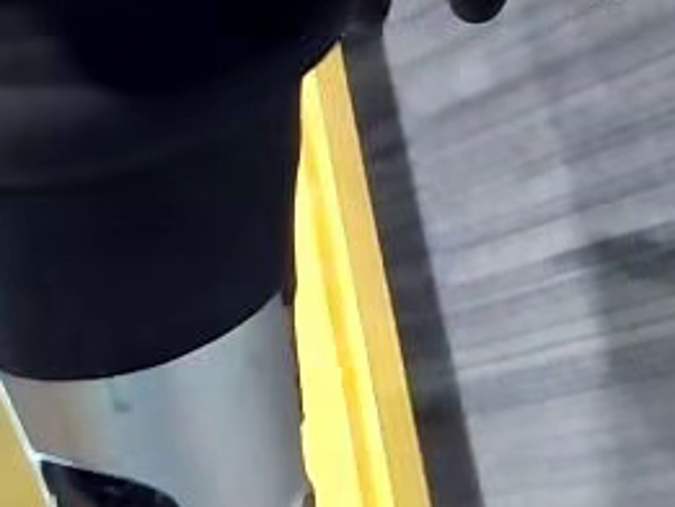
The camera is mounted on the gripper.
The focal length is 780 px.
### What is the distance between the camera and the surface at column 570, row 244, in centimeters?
Around 63.8 centimeters

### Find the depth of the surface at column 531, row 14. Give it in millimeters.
Around 672 millimeters

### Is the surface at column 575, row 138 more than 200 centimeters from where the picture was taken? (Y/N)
N

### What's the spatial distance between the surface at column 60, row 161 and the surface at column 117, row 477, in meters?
Around 0.028 meters

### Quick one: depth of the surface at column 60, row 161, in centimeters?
Around 4.9 centimeters

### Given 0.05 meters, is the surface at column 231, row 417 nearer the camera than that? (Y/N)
N

